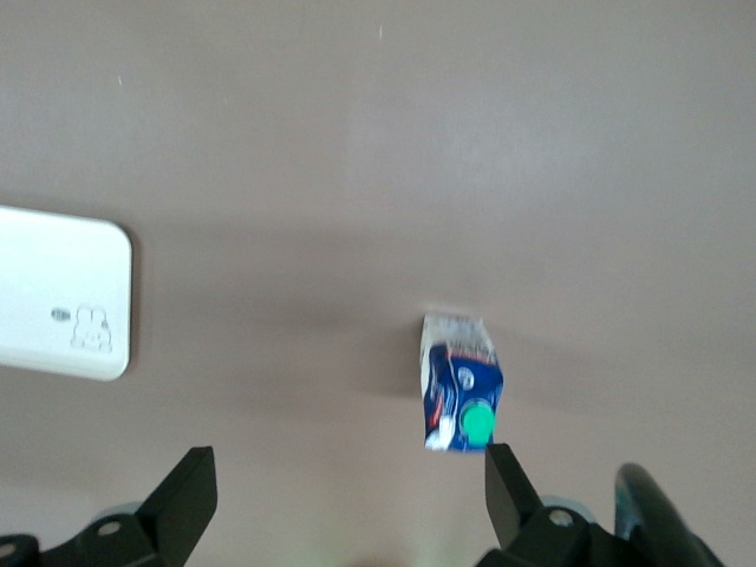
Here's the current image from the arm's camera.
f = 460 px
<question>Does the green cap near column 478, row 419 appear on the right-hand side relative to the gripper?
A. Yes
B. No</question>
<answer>A</answer>
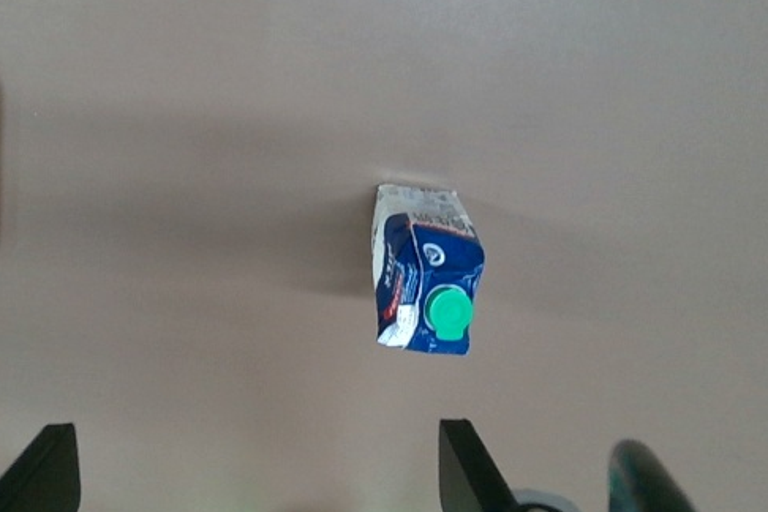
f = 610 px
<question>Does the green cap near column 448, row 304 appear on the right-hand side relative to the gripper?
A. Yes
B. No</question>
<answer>A</answer>
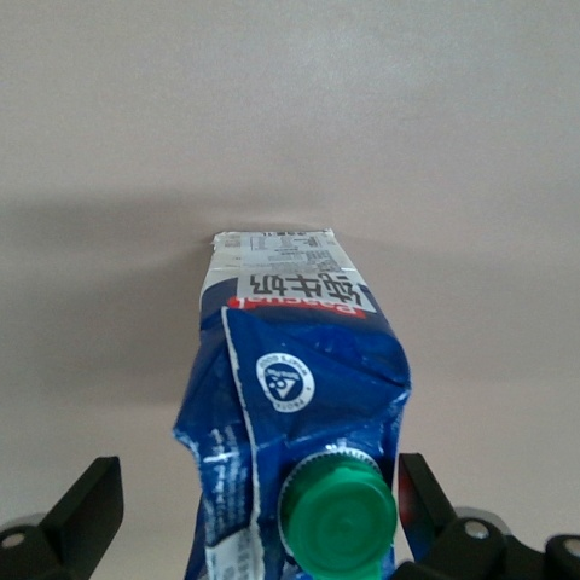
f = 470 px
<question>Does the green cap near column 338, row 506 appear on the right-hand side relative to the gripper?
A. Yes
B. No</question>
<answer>A</answer>
